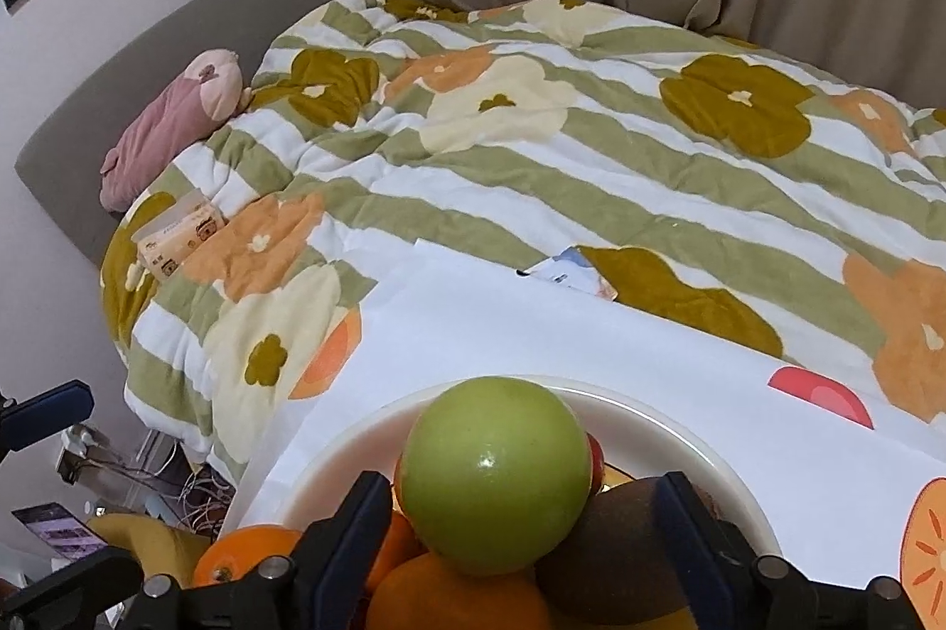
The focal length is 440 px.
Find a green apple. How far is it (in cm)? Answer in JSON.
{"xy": [493, 474], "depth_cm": 9.8}
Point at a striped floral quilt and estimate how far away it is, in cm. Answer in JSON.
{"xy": [660, 163], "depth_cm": 51.9}
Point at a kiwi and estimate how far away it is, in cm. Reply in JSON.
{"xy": [609, 554], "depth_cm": 12.1}
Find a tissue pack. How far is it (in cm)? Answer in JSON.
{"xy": [175, 231], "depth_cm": 50.5}
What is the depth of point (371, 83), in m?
0.702
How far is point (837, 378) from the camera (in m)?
0.347
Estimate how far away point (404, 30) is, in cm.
78.2
